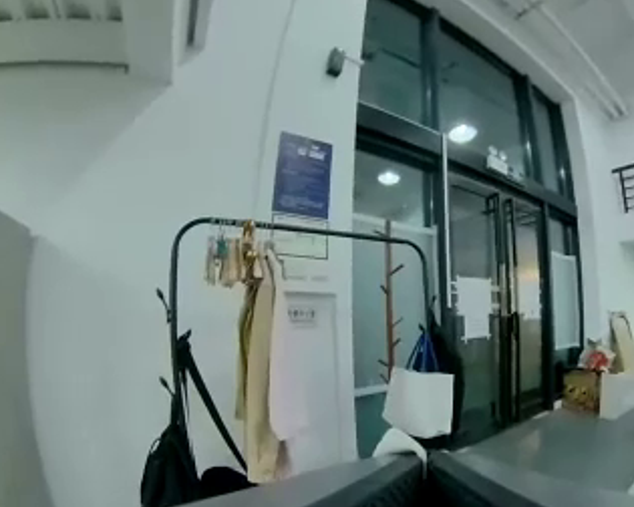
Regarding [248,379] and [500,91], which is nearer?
[248,379]

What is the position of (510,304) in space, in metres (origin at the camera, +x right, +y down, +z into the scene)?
(1.889, 0.477, 2.575)

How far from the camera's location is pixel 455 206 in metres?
2.576

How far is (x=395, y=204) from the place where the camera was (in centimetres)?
245.7

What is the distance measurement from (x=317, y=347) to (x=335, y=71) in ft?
5.417

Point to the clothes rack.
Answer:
(306,224)

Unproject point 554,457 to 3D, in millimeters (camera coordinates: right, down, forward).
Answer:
(1780, 1619, 1560)

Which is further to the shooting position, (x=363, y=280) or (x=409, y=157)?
(x=409, y=157)

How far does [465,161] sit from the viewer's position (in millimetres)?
2560

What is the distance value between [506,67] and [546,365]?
156.06 inches

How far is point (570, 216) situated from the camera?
326.3 cm

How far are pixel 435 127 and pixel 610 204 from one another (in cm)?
363.0

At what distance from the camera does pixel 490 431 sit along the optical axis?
89.77 inches

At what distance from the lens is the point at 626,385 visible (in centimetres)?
210.0

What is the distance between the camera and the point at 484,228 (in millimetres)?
2672

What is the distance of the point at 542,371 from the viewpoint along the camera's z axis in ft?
8.707

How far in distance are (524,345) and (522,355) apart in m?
0.117

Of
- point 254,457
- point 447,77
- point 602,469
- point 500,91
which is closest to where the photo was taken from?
point 254,457
